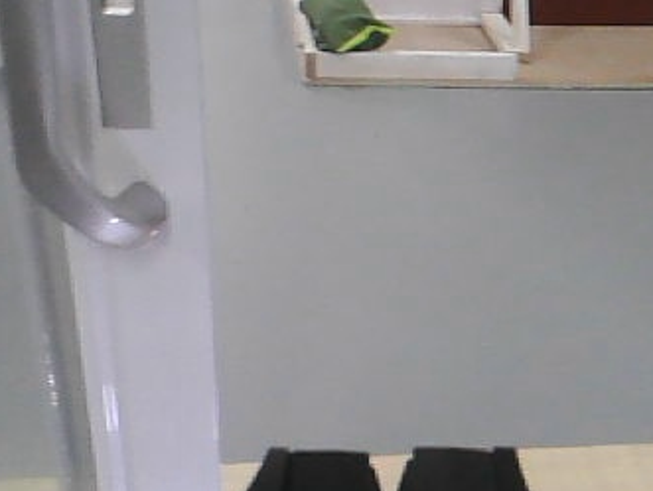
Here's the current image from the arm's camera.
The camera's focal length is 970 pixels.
What's the spatial distance between the spot at pixel (472, 62) and the handle seen at (54, 75), in metres? No need to be exact. Digits only.
2.5
What's the spatial distance between the spot at pixel (287, 182) and the spot at pixel (460, 292), in metres? No need to be exact. Digits only.
0.6
What's the spatial distance between the spot at pixel (287, 129) and the spot at pixel (89, 170), in metres? No need to be exact. Digits only.
2.0
What's the spatial distance between the spot at pixel (521, 105) and the spot at pixel (143, 417), in metres? No need to be exact. Digits only.
2.3
From where this photo was taken, how far away is the handle seen at (54, 75), in metres? No need to be exact. Digits only.
0.5
What's the z-distance of the spot at pixel (89, 170) from the camera, in metres? No need to be exact. Digits only.
0.5
What distance is the spot at pixel (143, 417) from the camera at, in metres? No need to be exact. Digits only.
0.6
